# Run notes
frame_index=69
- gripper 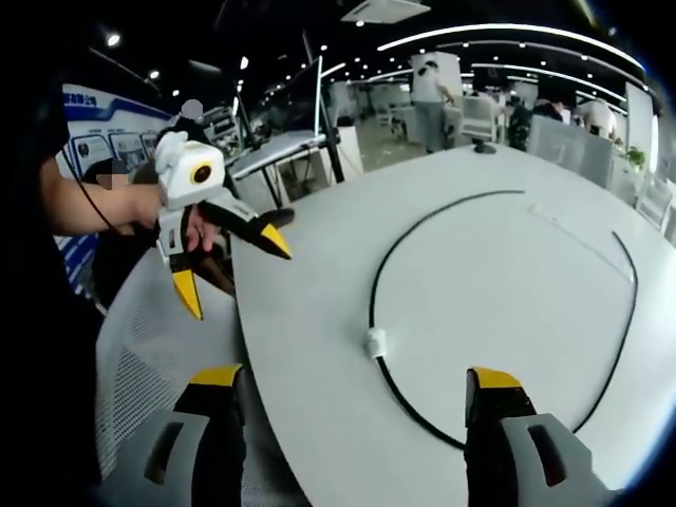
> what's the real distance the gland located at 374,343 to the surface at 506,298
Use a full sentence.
The distance separating the gland located at 374,343 and the surface at 506,298 is roughly 7.0 in.
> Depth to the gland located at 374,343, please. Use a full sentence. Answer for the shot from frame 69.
Seen from the camera, the gland located at 374,343 lies at a depth of 8.4 in.
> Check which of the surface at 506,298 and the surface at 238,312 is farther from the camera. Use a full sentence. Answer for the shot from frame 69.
Comparing the surface at 506,298 with the surface at 238,312, the object at greater depth is the surface at 238,312.
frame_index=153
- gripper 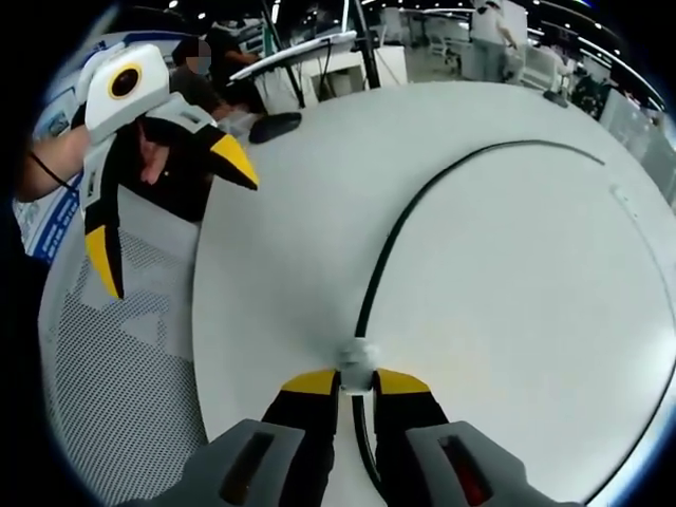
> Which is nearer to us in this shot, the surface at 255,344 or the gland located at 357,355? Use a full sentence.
Between the surface at 255,344 and the gland located at 357,355, the one closer to the camera is the gland located at 357,355.
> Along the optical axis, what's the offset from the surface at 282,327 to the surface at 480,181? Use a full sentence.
The depth gap between the surface at 282,327 and the farther surface at 480,181 is 1.4 in.
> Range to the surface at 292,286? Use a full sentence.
The picture puts the surface at 292,286 at a depth of 6.5 in.
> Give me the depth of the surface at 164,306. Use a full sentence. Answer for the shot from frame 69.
The distance from the camera to the surface at 164,306 is 8.4 in.
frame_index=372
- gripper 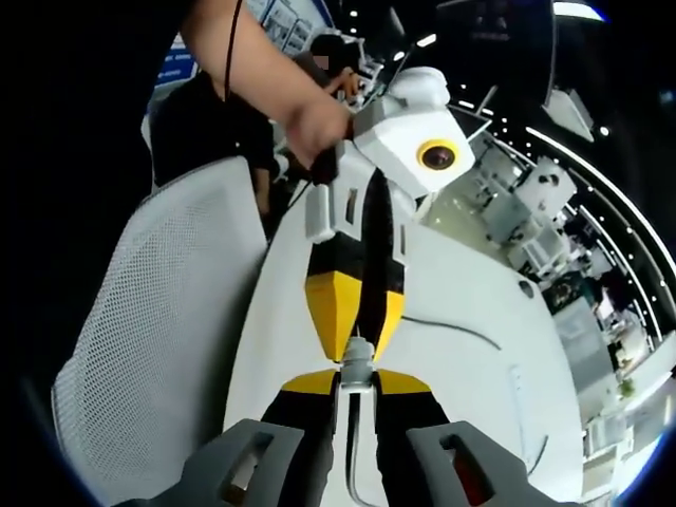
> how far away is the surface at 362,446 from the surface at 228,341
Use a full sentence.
The straight-line distance between the surface at 228,341 and the surface at 362,446 is 8.7 in.
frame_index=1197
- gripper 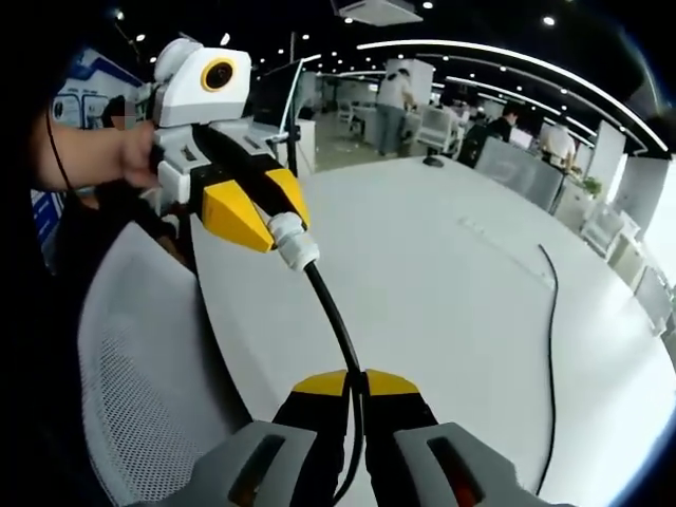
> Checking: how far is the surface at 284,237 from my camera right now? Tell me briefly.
The surface at 284,237 sits 4.5 in from the camera.
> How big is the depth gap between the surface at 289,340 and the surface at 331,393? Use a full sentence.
With the surface at 331,393 set to zero depth, the surface at 289,340 sits at 7.4 in.
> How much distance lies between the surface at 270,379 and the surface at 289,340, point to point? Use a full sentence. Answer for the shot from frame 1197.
From the surface at 270,379 to the surface at 289,340 it is 2.3 in.
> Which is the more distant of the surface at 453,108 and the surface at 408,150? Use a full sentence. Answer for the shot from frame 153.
For the surface at 453,108 versus the surface at 408,150, the deeper object is the surface at 453,108.
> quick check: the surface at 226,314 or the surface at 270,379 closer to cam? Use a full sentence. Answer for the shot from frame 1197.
In the comparison between the surface at 226,314 and the surface at 270,379, the closer to the camera is the surface at 270,379.
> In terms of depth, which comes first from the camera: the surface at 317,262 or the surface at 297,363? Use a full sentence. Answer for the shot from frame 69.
Comparing how far the surface at 317,262 and the surface at 297,363 are from the camera, the nearer is the surface at 297,363.
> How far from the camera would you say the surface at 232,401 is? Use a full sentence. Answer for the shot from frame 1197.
The z-distance from the camera to the surface at 232,401 is 8.1 in.
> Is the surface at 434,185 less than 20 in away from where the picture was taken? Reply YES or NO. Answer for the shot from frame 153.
YES
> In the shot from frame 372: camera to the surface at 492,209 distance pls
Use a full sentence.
Looking through the camera, the surface at 492,209 is about 128.0 in away.
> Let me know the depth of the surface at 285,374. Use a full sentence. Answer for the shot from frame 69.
The range from the camera to the surface at 285,374 is 8.7 in.
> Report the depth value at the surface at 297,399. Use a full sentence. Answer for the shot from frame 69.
The z-distance from the camera to the surface at 297,399 is 7.7 in.
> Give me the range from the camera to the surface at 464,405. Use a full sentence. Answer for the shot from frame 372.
In camera coordinates, the surface at 464,405 has a depth of 11.7 in.
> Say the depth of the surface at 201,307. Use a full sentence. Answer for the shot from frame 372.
From where the picture was taken, the surface at 201,307 is about 9.1 in away.
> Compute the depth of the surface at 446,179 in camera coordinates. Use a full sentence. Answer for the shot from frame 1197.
From the lens, the surface at 446,179 is about 29.8 in away.
